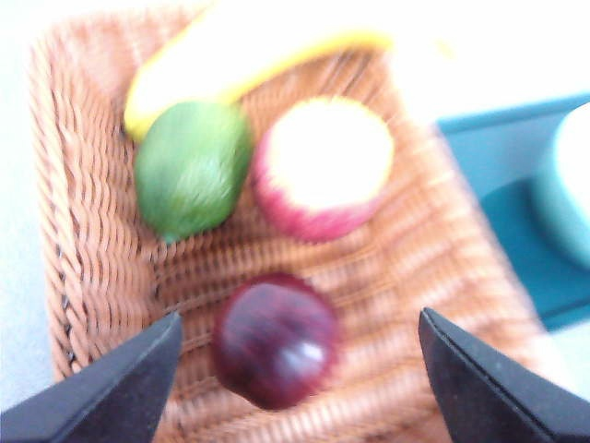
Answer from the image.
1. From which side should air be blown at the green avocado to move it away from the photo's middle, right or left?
right
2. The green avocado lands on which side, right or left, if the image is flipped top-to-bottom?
left
